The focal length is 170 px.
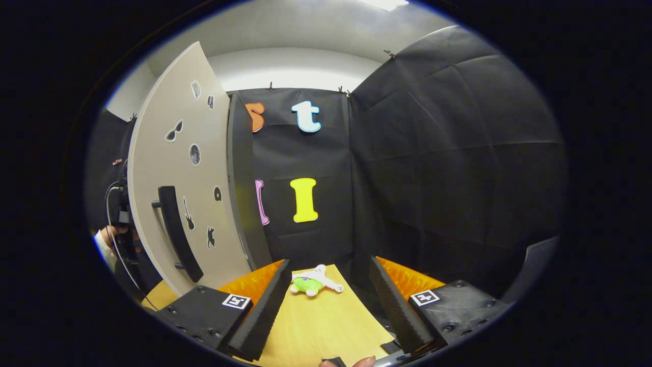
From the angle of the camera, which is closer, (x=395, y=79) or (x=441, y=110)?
(x=441, y=110)

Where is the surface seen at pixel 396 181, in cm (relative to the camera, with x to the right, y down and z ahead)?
(33.3, -2.9, 73.4)

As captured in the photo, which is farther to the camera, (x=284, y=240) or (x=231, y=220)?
(x=284, y=240)

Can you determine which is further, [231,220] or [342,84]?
[342,84]

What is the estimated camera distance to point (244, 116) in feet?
1.70

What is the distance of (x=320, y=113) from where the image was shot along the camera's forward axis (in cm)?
103.5

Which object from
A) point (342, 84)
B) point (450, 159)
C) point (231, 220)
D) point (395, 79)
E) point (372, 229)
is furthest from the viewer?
point (342, 84)

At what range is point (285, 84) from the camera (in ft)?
3.15

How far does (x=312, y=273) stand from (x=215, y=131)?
72.5cm

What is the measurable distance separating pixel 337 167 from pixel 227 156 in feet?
2.53

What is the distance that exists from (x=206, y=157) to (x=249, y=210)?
0.32 m

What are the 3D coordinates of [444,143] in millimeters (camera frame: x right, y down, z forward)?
(419, -176, 454)

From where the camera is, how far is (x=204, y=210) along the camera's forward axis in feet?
0.81

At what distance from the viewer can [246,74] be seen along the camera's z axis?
0.87 meters

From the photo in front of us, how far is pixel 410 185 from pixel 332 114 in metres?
0.78

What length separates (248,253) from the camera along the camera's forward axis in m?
0.43

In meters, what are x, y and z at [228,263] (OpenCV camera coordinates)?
(-0.226, 0.200, 0.287)

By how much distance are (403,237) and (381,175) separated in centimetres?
38.1

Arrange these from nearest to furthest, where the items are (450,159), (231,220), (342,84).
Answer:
1. (231,220)
2. (450,159)
3. (342,84)

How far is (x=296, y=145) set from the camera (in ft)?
3.21

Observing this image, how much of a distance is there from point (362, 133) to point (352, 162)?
241 mm

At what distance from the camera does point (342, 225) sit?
1.12 meters

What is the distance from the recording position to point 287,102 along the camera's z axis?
94.2 centimetres
